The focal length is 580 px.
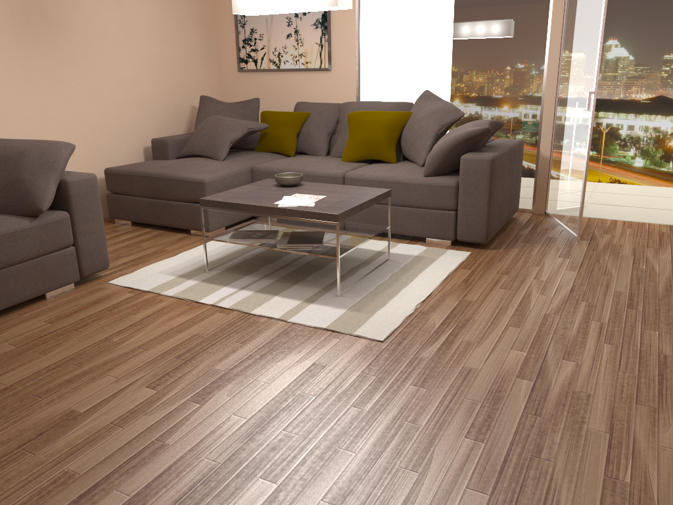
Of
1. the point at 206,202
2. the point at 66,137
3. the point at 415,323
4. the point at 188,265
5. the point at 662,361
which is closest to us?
the point at 662,361

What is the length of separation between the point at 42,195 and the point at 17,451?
191 cm

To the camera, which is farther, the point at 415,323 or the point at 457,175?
the point at 457,175

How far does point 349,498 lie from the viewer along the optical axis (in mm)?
2026

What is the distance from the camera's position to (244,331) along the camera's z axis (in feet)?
10.9

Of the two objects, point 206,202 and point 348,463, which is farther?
point 206,202

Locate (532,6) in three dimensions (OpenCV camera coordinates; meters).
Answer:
(1.81, -2.27, 5.39)

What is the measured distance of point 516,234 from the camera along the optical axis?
5.15 m

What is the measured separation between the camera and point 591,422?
2.43 meters

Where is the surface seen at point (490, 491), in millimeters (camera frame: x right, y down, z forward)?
(541, 839, 2047)

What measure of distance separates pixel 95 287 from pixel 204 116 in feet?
9.16

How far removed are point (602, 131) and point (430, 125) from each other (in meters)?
5.43

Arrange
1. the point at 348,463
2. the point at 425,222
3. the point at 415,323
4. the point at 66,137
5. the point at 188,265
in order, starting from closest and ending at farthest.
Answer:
the point at 348,463 < the point at 415,323 < the point at 188,265 < the point at 425,222 < the point at 66,137

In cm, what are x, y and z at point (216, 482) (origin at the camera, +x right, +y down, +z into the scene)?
(-43, 83, 211)

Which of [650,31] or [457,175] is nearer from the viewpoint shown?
[457,175]

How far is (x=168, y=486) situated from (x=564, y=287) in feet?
9.38

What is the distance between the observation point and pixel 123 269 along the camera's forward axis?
4.41 m

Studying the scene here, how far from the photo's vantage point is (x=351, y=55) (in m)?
6.31

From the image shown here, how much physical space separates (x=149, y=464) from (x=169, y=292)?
71.9 inches

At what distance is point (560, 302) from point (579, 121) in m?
1.99

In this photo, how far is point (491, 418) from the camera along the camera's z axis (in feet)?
8.11

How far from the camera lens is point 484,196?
458 cm

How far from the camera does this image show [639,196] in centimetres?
650
